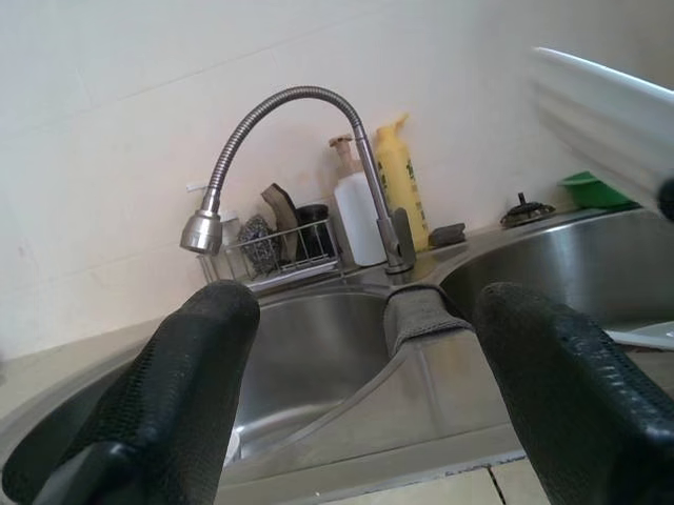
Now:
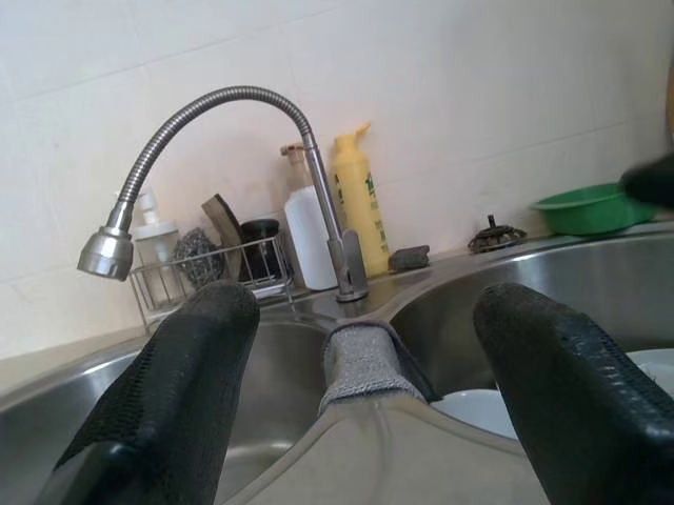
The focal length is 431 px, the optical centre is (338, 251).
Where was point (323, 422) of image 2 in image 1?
[406, 352]
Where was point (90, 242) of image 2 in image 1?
[189, 223]
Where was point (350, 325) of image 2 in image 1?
[405, 289]
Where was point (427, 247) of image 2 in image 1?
[462, 225]
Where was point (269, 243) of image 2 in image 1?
[321, 225]
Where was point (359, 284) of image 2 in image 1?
[408, 256]
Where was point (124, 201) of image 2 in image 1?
[213, 188]
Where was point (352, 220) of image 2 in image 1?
[394, 202]
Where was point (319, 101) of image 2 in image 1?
[361, 96]
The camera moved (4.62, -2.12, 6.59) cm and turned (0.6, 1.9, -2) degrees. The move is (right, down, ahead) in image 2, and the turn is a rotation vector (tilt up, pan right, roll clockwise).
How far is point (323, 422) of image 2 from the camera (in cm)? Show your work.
Match in image 1: (406, 352)
Lens distortion: small
With the camera's turn undone = (406, 352) rotated by (-0.6, -1.9, 2) degrees = (388, 358)
Parallax in x = 388 − 323 = 65 px
Pixels from centre = 388 − 338 = 50 px
Depth = (focal length × move right − pixels from centre × move ahead) ÷ parallax = (431 × 4.62 − 50 × 6.59) ÷ 65 = (1991.22 − 329.5) ÷ 65 = 1661.72 ÷ 65 = 25.6 cm
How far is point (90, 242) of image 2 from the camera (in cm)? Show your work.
Match in image 1: (189, 223)
Lens distortion: small
With the camera's turn undone = (189, 223) rotated by (-0.6, -1.9, 2) degrees = (174, 222)
Parallax in x = 174 − 90 = 84 px
Pixels from centre = 174 − 338 = -164 px
Depth = (focal length × move right − pixels from centre × move ahead) ÷ parallax = (431 × 4.62 − (-164) × 6.59) ÷ 84 = (1991.22 − (-1080.76)) ÷ 84 = 3071.98 ÷ 84 = 36.6 cm
